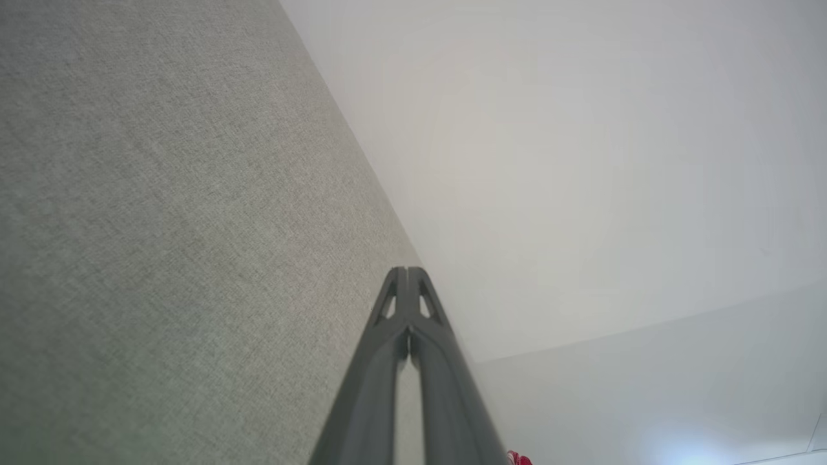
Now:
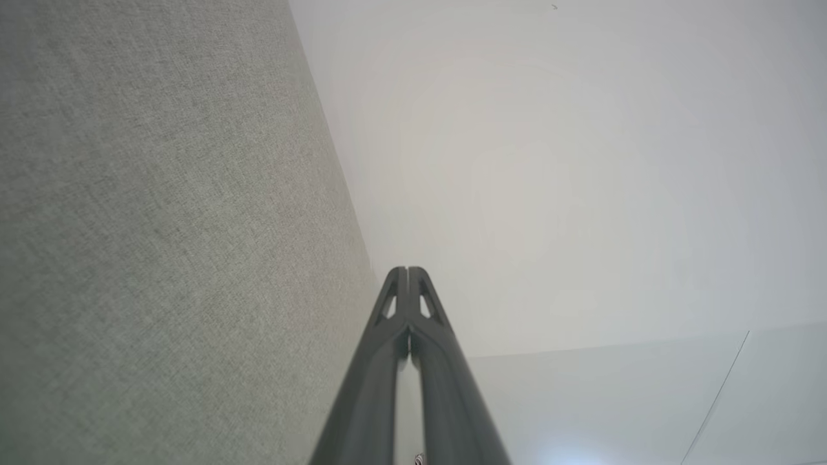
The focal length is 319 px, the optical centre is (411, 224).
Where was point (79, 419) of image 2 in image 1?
[193, 442]
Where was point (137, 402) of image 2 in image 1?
[237, 423]
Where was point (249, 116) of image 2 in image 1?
[285, 159]
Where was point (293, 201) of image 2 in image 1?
[338, 226]
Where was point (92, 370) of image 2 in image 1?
[196, 399]
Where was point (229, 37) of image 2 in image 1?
[254, 95]
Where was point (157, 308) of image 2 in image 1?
[240, 340]
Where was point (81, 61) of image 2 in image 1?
[141, 148]
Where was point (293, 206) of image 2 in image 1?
[339, 230]
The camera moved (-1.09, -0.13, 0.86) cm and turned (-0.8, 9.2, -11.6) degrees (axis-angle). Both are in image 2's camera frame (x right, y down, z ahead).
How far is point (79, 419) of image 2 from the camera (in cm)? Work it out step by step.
In image 1: (193, 442)
Lens distortion: too large to triangulate
Depth: about 11.6 cm
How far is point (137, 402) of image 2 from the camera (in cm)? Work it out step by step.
In image 1: (237, 423)
Lens distortion: too large to triangulate
Depth: about 13.7 cm
